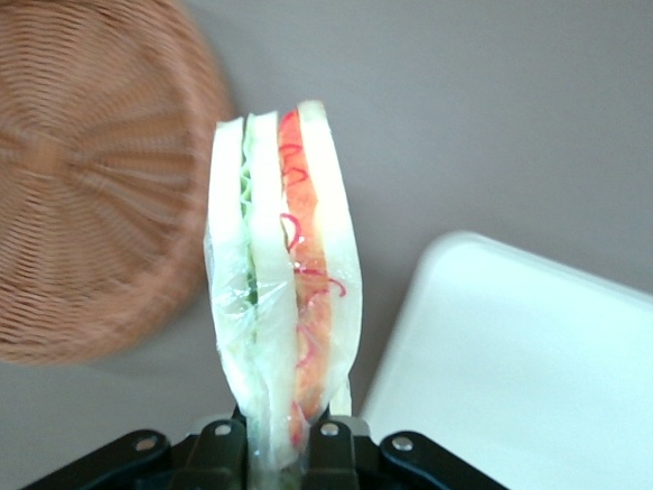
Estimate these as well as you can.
Question: Depth estimate for the spot at pixel <7, 2>, please.
Answer: It's 12.2 in away.

Question: what's the real distance the spot at pixel <204, 113> to the tray seen at <533, 375>
Answer: Looks like 12.3 in.

Question: Find the basket. Give the pixel, then the depth in inches.
Answer: <62, 182>, 12.9 in

Question: Tell me the distance from the camera to the spot at pixel <243, 389>.
Answer: Maybe 4.7 in.

